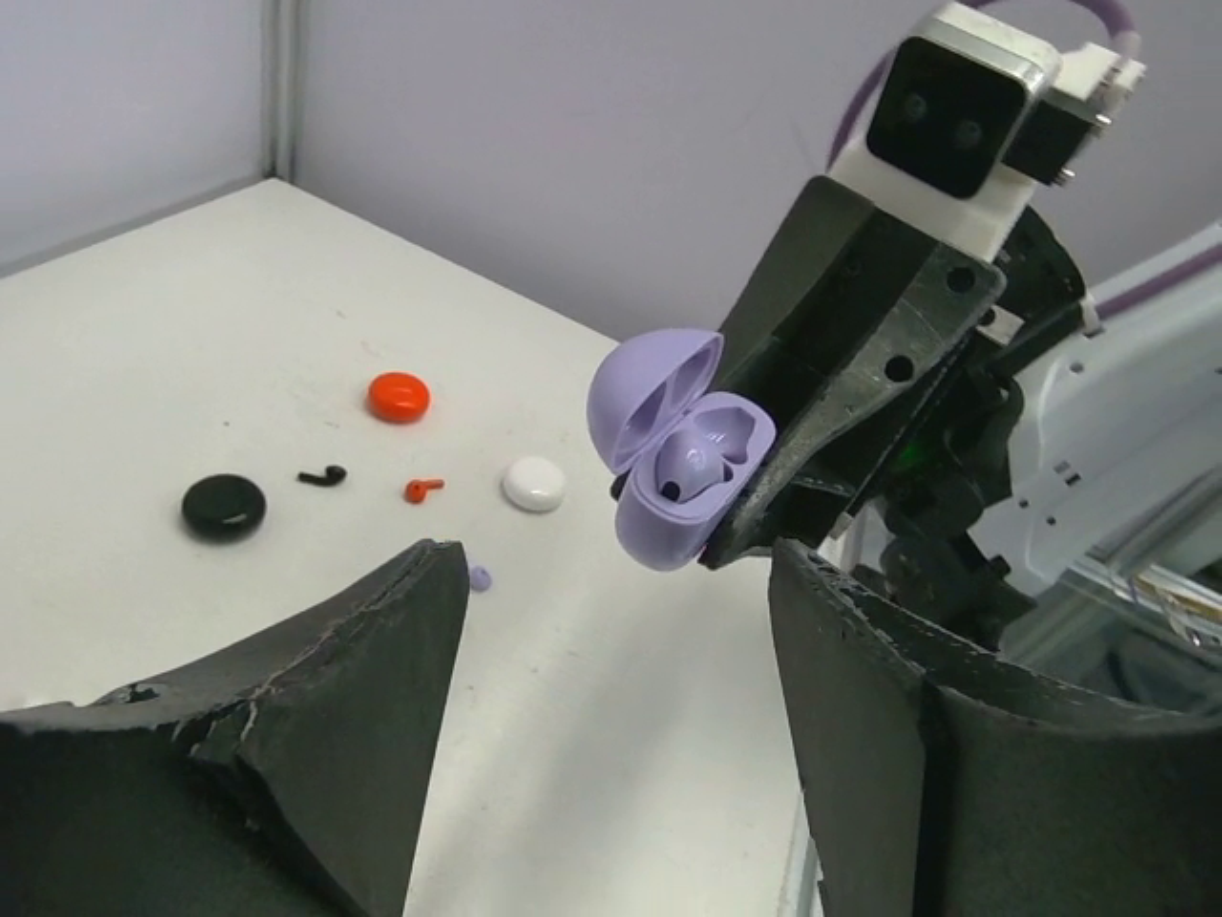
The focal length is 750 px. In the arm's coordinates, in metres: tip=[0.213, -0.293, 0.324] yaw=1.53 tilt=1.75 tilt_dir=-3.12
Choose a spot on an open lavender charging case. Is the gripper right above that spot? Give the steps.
Open lavender charging case: at (688, 469)
Where the gripper would land: below the image
Error right in the image ~ 0.012 m
Error up in the image ~ 0.016 m
Image right, in the arm's axes = (cos(yaw), sin(yaw)) = (cos(1.53), sin(1.53)) = (0.041, 0.999)
Image up, in the arm's axes = (-sin(yaw), cos(yaw)) = (-0.999, 0.041)
Move = error right * image right + error up * image up = 0.012 * (0.041, 0.999) + 0.016 * (-0.999, 0.041) = (-0.015, 0.013) m
Goal = tip + move = (0.213, -0.293) + (-0.015, 0.013) = (0.198, -0.280) m
Distance to move = sqrt((-0.015)**2 + 0.013**2) = 0.01985 m
Lined up (within 0.02 m)? 0.01985 < 0.02, so yes
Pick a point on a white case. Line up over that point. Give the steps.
White case: at (533, 486)
Where the gripper would land: below the image
Error right in the image ~ 0.013 m
Error up in the image ~ 0.328 m
Image right, in the arm's axes = (cos(yaw), sin(yaw)) = (cos(1.53), sin(1.53)) = (0.041, 0.999)
Image up, in the arm's axes = (-sin(yaw), cos(yaw)) = (-0.999, 0.041)
Move = error right * image right + error up * image up = 0.013 * (0.041, 0.999) + 0.328 * (-0.999, 0.041) = (-0.327, 0.026) m
Goal = tip + move = (0.213, -0.293) + (-0.327, 0.026) = (-0.114, -0.267) m
Distance to move = sqrt((-0.327)**2 + 0.026**2) = 0.328 m
Lined up to begin with (within 0.02 m)? 0.328 >= 0.02, so no
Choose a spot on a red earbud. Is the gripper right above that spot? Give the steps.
Red earbud: at (422, 490)
Where the gripper would land: below the image
Error right in the image ~ -0.066 m
Error up in the image ~ 0.305 m
Image right, in the arm's axes = (cos(yaw), sin(yaw)) = (cos(1.53), sin(1.53)) = (0.041, 0.999)
Image up, in the arm's axes = (-sin(yaw), cos(yaw)) = (-0.999, 0.041)
Move = error right * image right + error up * image up = -0.066 * (0.041, 0.999) + 0.305 * (-0.999, 0.041) = (-0.307, -0.053) m
Goal = tip + move = (0.213, -0.293) + (-0.307, -0.053) = (-0.094, -0.346) m
Distance to move = sqrt((-0.307)**2 + (-0.053)**2) = 0.312 m
Lined up (within 0.02 m)? 0.312 >= 0.02, so no
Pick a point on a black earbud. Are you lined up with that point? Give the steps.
Black earbud: at (329, 476)
Where the gripper would land: below the image
Error right in the image ~ -0.132 m
Error up in the image ~ 0.300 m
Image right, in the arm's axes = (cos(yaw), sin(yaw)) = (cos(1.53), sin(1.53)) = (0.041, 0.999)
Image up, in the arm's axes = (-sin(yaw), cos(yaw)) = (-0.999, 0.041)
Move = error right * image right + error up * image up = -0.132 * (0.041, 0.999) + 0.300 * (-0.999, 0.041) = (-0.305, -0.120) m
Goal = tip + move = (0.213, -0.293) + (-0.305, -0.120) = (-0.092, -0.413) m
Distance to move = sqrt((-0.305)**2 + (-0.120)**2) = 0.328 m
Lined up (within 0.02 m)? 0.328 >= 0.02, so no
